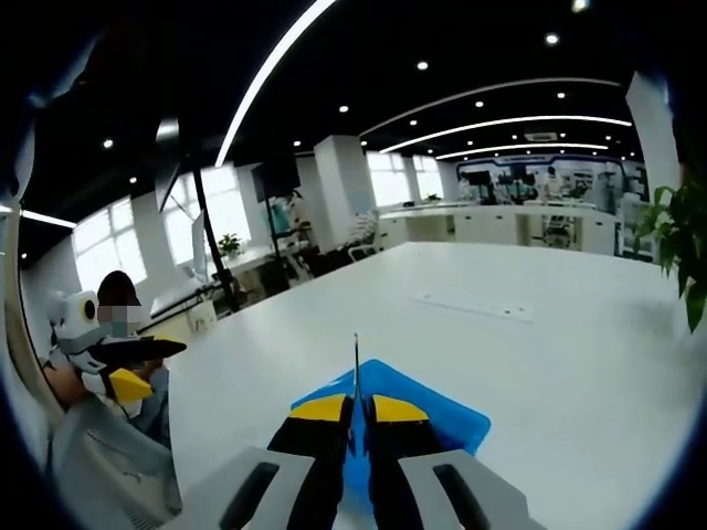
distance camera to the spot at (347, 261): 223 cm
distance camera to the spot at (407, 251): 102 cm
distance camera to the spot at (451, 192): 559 cm
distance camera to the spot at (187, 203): 312 cm
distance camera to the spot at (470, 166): 500 cm
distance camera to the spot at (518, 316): 37 cm
